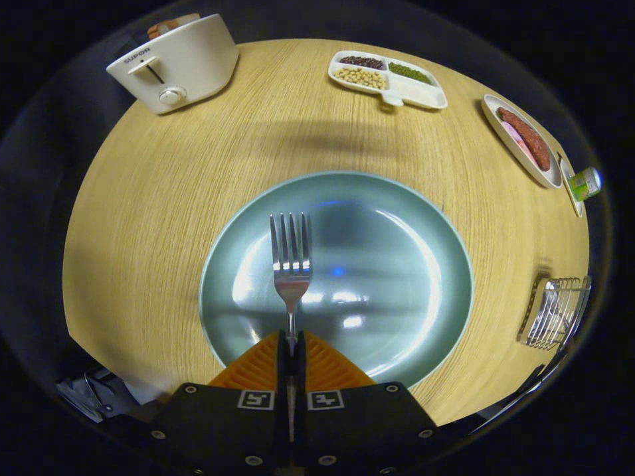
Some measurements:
Q: What's the depth of the point at (311, 121) in this frame?
A: 211 millimeters
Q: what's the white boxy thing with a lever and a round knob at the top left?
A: it's a toaster.
Q: Please determine how far apart the point at (313, 253) and the pale green plate seen at (394, 217) are.
A: 73 millimeters
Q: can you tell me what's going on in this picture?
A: a robot gripper is over a wooden table with a big pale green plate, and around it are a white toaster, a divided dish of beans, a dish of sausage-like food and a wire rack.
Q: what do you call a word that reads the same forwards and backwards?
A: a palindrome
Q: depth of the pale green plate seen at (394, 217)
A: 169 millimeters
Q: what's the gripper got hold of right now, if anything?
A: it's holding a metal fork.
